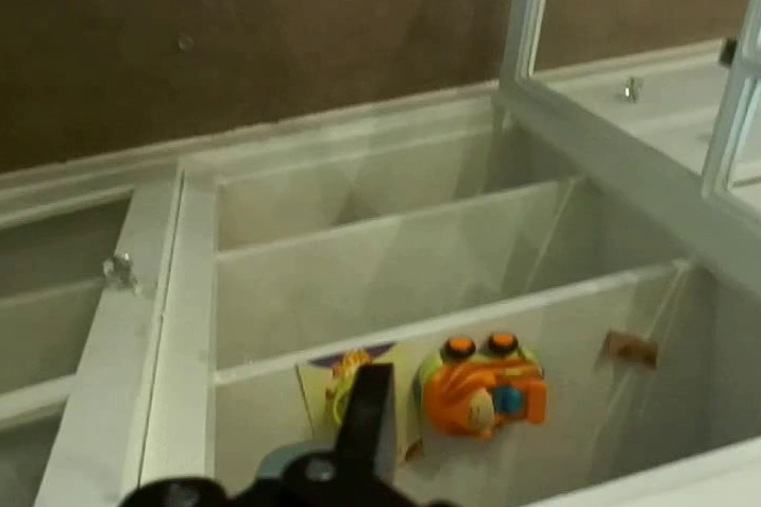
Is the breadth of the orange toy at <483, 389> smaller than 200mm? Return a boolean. true
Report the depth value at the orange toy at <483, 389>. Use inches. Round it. 29in
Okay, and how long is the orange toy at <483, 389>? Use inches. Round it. 5in
